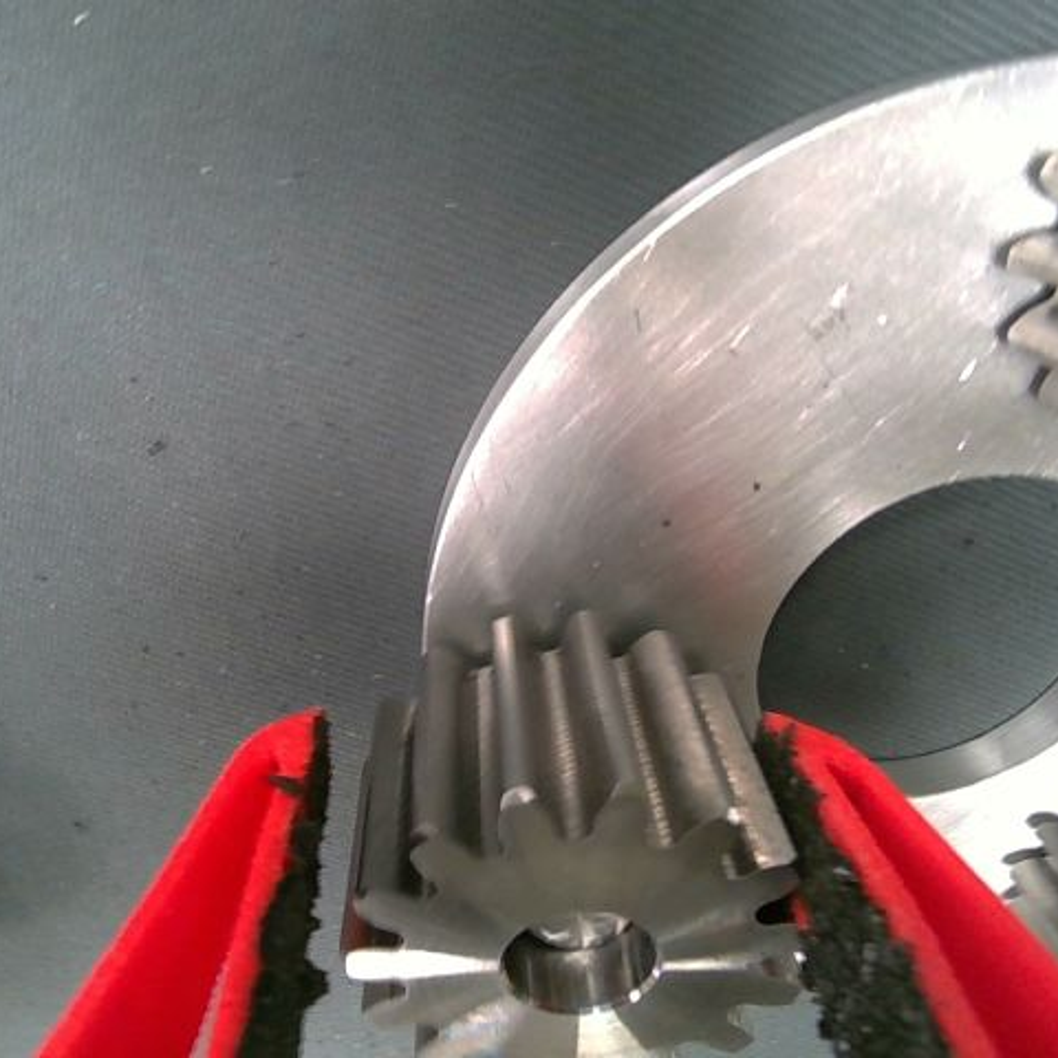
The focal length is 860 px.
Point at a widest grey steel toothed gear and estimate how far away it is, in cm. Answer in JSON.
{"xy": [574, 849], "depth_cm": 7.8}
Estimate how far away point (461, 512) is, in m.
0.094
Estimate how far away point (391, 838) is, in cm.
8.3
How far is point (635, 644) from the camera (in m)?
0.095
